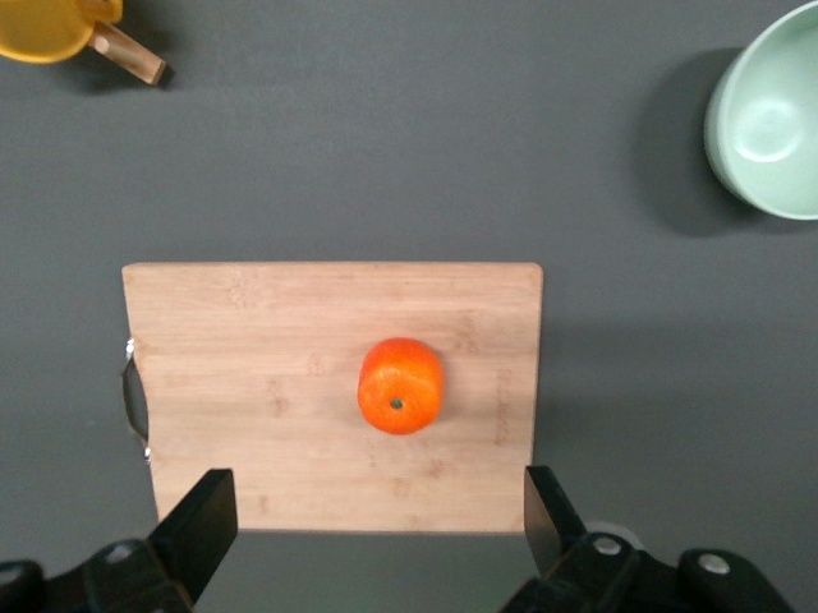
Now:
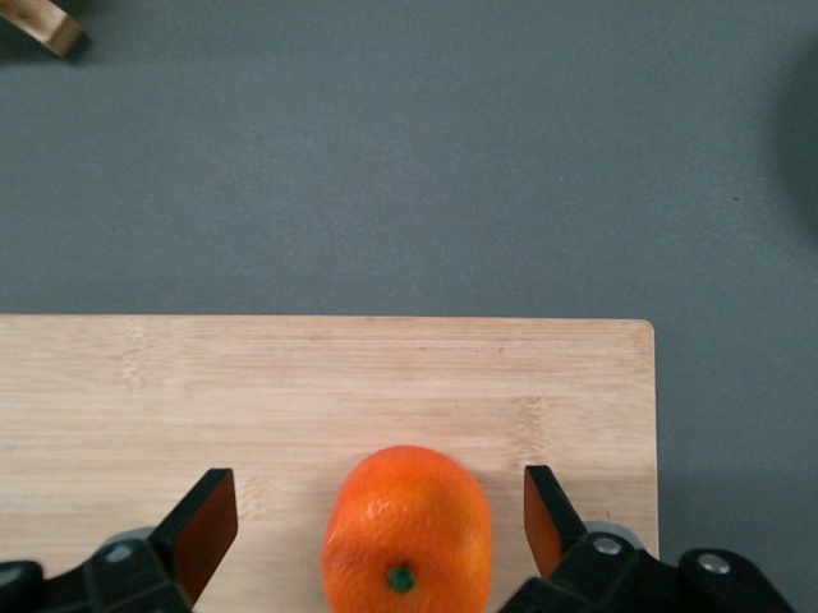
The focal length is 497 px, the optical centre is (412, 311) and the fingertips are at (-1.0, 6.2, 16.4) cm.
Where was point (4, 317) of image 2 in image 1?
[156, 266]
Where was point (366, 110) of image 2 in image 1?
[365, 122]
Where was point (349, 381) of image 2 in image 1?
[364, 301]
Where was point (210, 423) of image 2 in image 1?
[286, 326]
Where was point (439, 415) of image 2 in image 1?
[416, 320]
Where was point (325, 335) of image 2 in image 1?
[349, 275]
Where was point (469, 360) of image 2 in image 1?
[433, 289]
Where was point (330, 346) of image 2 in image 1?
[352, 282]
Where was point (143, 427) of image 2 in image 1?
[248, 328]
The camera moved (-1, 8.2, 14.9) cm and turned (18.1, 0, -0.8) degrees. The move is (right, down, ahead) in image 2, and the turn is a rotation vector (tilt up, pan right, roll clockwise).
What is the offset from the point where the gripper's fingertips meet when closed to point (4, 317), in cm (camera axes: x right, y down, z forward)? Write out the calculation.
Same point in image 1: (156, 266)
Lens distortion: small
Corrected for the turn = (156, 266) rotated by (-18.1, 0, 0.8) degrees = (150, 421)
Shift in x = 150 - 4 = 146 px
Pixels from centre = 150 - 412 = -262 px
Depth = (focal length * move right - pixels from centre * move ahead) / shift = (497 * (-1) - (-262) * 14.9) / 146 = (-497 - (-3903.8)) / 146 = 3406.8 / 146 = 23.3 cm
Right of the camera: about -19.4 cm
Down from the camera: about 0.3 cm
From the fingertips = (right, down, depth) - fingertips = (-19.4, 0.3, 23.3) - (-1.0, 6.2, 16.4) = (-18.4, -5.9, 6.9) cm
Between the fingers? no
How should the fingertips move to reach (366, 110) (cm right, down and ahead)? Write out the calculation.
Same point in image 1: (365, 122)
Lens distortion: small
Corrected for the turn = (365, 122) rotated by (-18.1, 0, 0.8) degrees = (369, 287)
Shift in y = 287 - 110 = 177 px
Pixels from centre = 287 - 311 = -24 px
Depth = (focal length * move down - pixels from centre * move ahead) / shift = (497 * 8.2 - (-24) * 14.9) / 177 = (4075.4 - (-357.6)) / 177 = 4433 / 177 = 25.0 cm
Right of the camera: about -2.4 cm
Down from the camera: about -10.3 cm
From the fingertips = (right, down, depth) - fingertips = (-2.4, -10.3, 25.0) - (-1.0, 6.2, 16.4) = (-1.4, -16.5, 8.6) cm
Between the fingers? no
